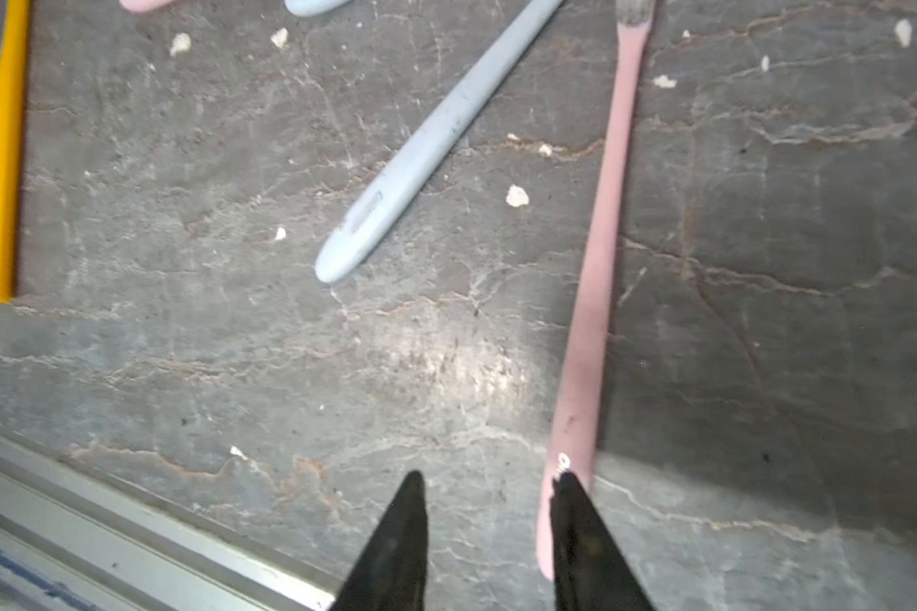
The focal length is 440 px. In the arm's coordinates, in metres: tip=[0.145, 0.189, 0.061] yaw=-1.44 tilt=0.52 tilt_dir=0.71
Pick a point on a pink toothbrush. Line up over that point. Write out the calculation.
Pink toothbrush: pixel (573, 430)
Going straight down, the gripper lands at: (547, 398)
Error right in the picture ≈ 0.009 m
Error up in the picture ≈ -0.008 m
Picture right, in the arm's axes = (cos(yaw), sin(yaw)) = (cos(-1.44), sin(-1.44)) = (0.130, -0.991)
Picture up, in the arm's axes = (-sin(yaw), cos(yaw)) = (0.991, 0.130)
Move = error right × picture right + error up × picture up = 0.009 × (0.130, -0.991) + (-0.008) × (0.991, 0.130) = (-0.007, -0.010) m
Goal = tip + move = (0.145, 0.189) + (-0.007, -0.010) = (0.138, 0.179) m
Length of the move = √((-0.007)² + (-0.010)²) = 0.012 m
Lined up before the move (within 0.02 m)? 0.012 < 0.02, so yes
